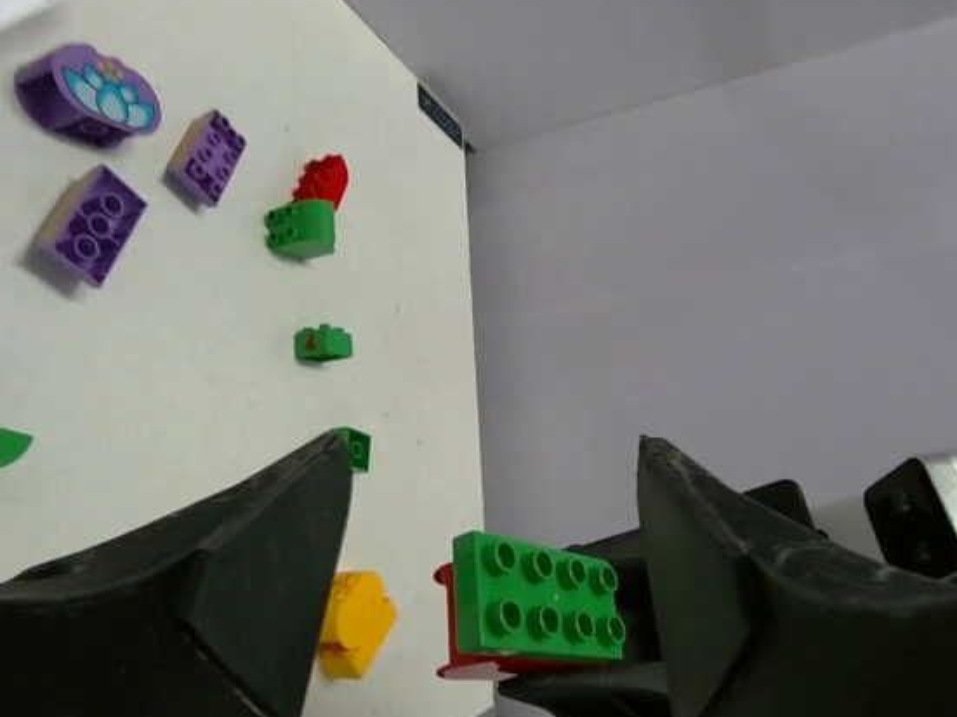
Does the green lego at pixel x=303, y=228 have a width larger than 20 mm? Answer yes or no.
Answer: Yes.
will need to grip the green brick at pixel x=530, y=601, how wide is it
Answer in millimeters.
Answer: 31
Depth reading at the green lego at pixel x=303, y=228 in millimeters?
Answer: 503
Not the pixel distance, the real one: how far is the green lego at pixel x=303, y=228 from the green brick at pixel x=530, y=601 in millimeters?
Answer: 388
